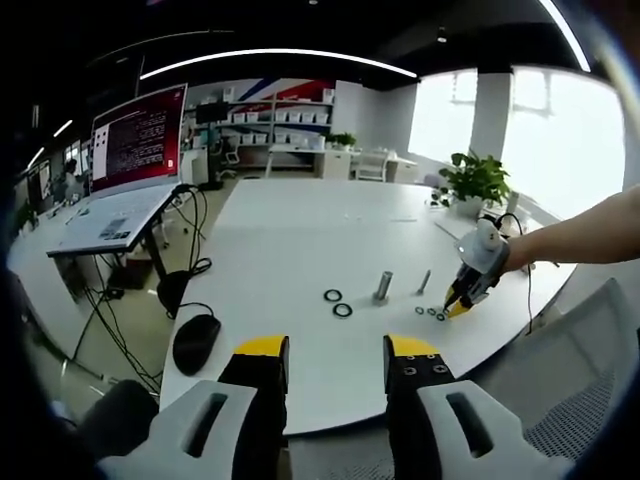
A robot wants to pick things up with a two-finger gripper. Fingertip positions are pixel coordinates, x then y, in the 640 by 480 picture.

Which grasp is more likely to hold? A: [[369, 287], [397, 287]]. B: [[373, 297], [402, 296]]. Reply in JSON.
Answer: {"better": "A", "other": "misses"}

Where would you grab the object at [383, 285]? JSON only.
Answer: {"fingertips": [[373, 284], [394, 289]]}

